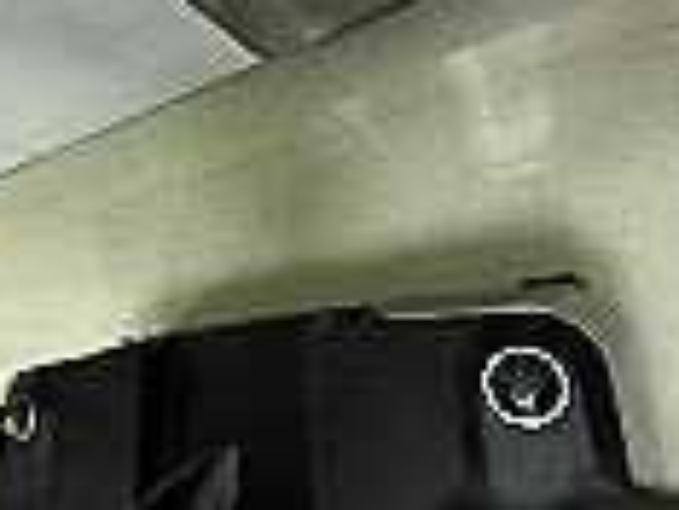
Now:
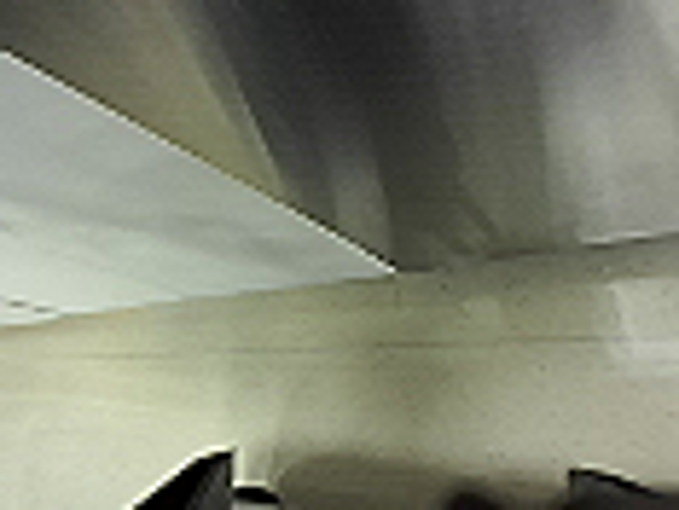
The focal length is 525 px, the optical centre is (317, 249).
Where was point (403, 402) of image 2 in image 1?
[286, 210]
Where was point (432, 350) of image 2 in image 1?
[308, 149]
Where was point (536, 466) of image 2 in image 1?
[425, 233]
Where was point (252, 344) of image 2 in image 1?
[117, 199]
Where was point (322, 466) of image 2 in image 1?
[214, 299]
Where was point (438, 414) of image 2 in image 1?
[323, 211]
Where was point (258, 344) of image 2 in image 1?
[124, 198]
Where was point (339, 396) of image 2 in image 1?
[220, 224]
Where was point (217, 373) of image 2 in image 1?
[86, 241]
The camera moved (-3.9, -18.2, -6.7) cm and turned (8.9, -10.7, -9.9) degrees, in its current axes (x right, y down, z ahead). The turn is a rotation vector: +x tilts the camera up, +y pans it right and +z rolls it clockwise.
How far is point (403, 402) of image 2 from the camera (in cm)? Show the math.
Same point in image 1: (286, 210)
Lens distortion: small
With the camera's turn undone = (286, 210) rotated by (-8.9, 10.7, 9.9) degrees = (384, 295)
Shift in y = 295 - 402 = -107 px
Pixels from centre = 295 - 249 = 46 px
Depth = (focal length * move down - pixels from centre * move ahead) / shift = (525 * (-18.2) - 46 * (-6.7)) / (-107) = (-9555 - (-308.2)) / (-107) = -9246.8 / (-107) = 86.4 cm
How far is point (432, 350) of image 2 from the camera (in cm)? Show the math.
Same point in image 1: (308, 149)
Lens distortion: small
With the camera's turn undone = (308, 149) rotated by (-8.9, 10.7, 9.9) degrees = (416, 239)
Shift in y = 239 - 350 = -111 px
Pixels from centre = 239 - 249 = -10 px
Depth = (focal length * move down - pixels from centre * move ahead) / shift = (525 * (-18.2) - (-10) * (-6.7)) / (-111) = (-9555 - 67) / (-111) = -9622 / (-111) = 86.7 cm
